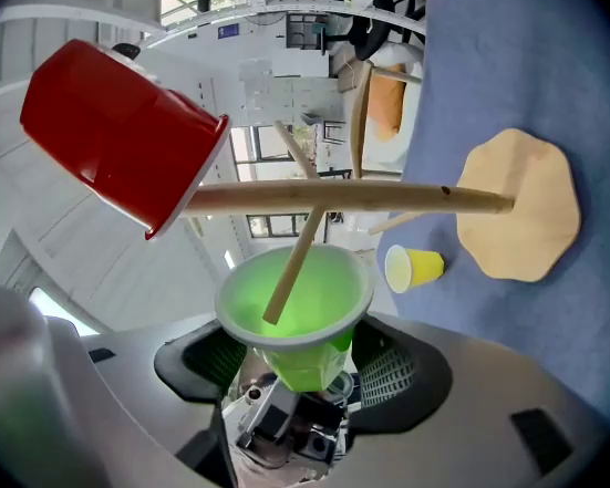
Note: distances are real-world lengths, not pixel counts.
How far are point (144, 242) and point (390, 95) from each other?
2868 millimetres

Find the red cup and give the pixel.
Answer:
(119,147)

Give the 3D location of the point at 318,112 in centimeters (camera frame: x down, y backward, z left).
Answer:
(-245.2, -258.8, -26.8)

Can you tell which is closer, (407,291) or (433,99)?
(433,99)

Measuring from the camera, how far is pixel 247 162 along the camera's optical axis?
382.3cm

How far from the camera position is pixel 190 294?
2644 mm

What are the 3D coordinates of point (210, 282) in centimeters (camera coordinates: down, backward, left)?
(89.8, -341.5, 209.5)

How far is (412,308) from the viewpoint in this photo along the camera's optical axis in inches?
11.94

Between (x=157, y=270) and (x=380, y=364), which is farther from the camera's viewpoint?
(x=157, y=270)

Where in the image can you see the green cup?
[293,305]

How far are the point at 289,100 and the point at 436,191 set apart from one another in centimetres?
350.6

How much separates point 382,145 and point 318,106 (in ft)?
7.614

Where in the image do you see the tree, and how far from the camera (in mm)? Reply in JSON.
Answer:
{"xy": [379, 197], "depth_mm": 94}

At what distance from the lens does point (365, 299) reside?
0.068m

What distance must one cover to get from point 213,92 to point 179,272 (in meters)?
3.638

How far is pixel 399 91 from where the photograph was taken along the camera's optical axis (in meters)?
0.624

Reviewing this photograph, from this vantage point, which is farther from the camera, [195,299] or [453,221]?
[195,299]

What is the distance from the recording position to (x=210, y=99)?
2.461m

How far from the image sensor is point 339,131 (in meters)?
2.849

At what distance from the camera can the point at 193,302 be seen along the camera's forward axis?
2.683 meters
